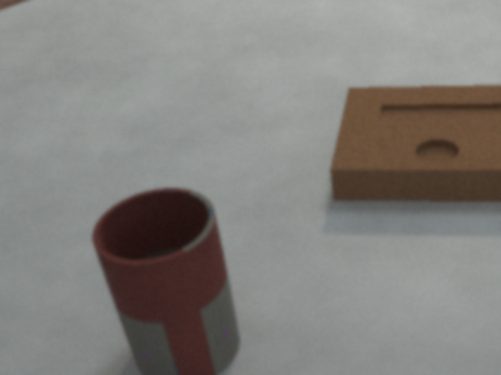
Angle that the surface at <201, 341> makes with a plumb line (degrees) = 1
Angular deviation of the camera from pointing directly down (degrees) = 56
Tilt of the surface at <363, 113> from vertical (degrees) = 90
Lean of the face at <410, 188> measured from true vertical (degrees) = 0
